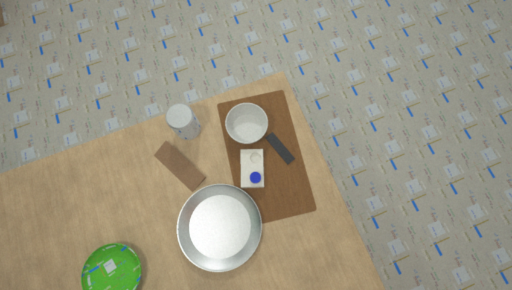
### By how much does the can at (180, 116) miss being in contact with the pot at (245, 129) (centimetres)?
7.8 centimetres

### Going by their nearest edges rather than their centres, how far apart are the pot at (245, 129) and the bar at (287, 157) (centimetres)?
1.4 centimetres

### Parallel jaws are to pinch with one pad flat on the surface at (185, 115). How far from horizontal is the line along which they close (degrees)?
90°

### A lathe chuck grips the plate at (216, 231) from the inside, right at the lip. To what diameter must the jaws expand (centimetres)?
22.2 centimetres

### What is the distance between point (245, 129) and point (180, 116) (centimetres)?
19.5 centimetres

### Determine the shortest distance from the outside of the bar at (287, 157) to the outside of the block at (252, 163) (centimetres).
3.1 centimetres

